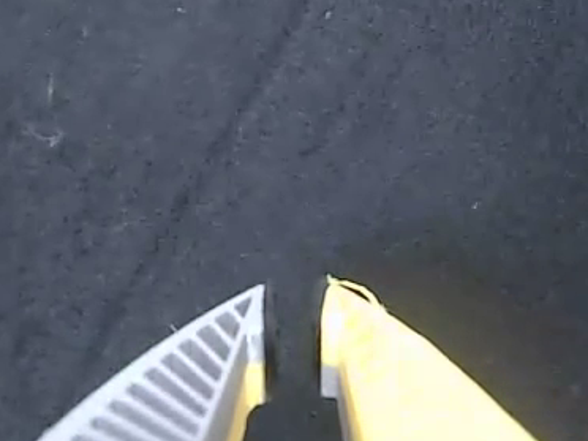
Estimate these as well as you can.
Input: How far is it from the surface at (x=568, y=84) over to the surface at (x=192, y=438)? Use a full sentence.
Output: The surface at (x=192, y=438) lies at a distance from the surface at (x=568, y=84) of about 0.115 metres.
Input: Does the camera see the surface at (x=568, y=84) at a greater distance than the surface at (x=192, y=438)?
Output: yep
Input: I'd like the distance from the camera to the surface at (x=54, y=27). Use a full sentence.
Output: The depth of the surface at (x=54, y=27) is 0.142 metres.
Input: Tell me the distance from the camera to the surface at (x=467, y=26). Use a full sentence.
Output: The surface at (x=467, y=26) is at a depth of 0.155 metres.
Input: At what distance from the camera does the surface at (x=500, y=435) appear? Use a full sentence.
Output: From the look of it, the surface at (x=500, y=435) is 0.094 metres from the camera.
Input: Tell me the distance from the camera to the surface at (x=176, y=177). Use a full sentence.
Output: The scene depth at the surface at (x=176, y=177) is 0.147 metres.
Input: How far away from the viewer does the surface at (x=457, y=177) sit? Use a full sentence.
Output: The scene depth at the surface at (x=457, y=177) is 0.156 metres.
